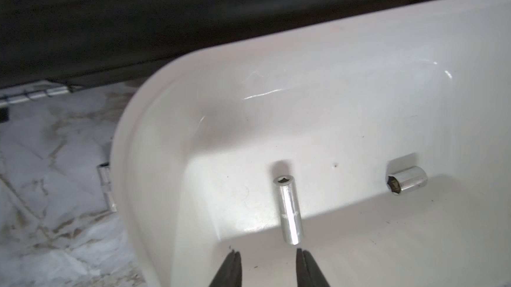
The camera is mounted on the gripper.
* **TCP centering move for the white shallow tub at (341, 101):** right: 5 centimetres, up: 5 centimetres
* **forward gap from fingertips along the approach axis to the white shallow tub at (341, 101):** 9 centimetres
